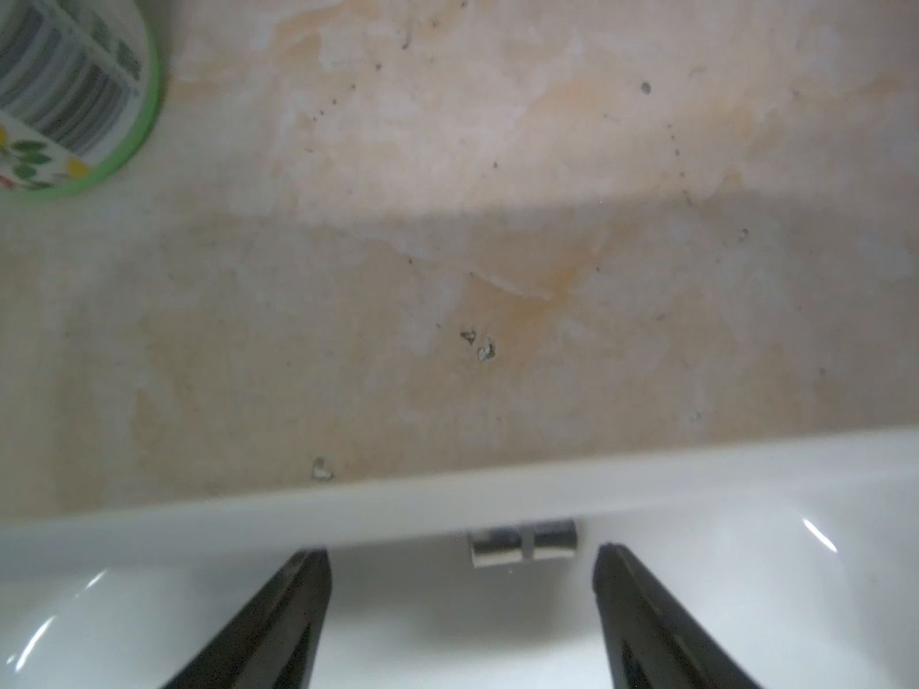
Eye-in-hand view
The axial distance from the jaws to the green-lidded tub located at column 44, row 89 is 31 mm.
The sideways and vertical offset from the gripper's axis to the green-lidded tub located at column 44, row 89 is 89 mm to the left and 96 mm up.
